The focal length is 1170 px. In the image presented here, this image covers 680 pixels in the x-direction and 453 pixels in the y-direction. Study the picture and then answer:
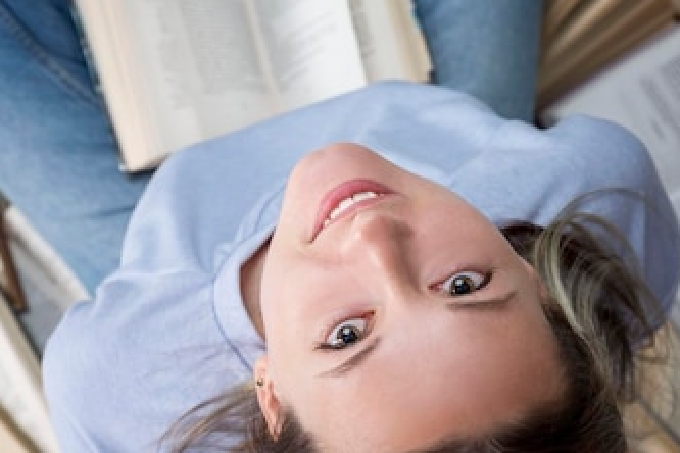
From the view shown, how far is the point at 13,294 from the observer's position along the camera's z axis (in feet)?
4.39

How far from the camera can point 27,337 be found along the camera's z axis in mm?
1343

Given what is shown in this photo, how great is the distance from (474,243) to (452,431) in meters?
0.11

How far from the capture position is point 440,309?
0.65 metres

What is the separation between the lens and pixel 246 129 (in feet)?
3.50

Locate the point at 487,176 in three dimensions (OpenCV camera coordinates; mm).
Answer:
(115, -39, 917)

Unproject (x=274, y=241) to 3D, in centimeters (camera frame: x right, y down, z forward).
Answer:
(-4, 1, 72)

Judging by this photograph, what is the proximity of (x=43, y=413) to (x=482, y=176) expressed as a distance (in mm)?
640

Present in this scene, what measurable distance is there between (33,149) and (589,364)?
25.2 inches

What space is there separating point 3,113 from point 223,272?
0.39m

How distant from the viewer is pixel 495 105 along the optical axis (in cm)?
117

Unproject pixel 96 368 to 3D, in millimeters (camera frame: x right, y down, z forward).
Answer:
(-193, 113, 922)

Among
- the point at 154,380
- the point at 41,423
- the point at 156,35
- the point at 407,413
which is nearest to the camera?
the point at 407,413

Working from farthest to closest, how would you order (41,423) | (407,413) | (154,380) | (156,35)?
(41,423), (156,35), (154,380), (407,413)

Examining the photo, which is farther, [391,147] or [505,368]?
[391,147]

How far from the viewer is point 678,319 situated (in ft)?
4.32

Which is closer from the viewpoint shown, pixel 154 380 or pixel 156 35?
pixel 154 380

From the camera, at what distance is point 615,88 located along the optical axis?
4.45ft

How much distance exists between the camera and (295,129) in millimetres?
1048

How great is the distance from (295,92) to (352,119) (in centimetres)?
16

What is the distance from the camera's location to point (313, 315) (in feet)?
2.20

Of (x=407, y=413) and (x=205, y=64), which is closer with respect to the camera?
(x=407, y=413)

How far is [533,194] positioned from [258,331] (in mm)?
241
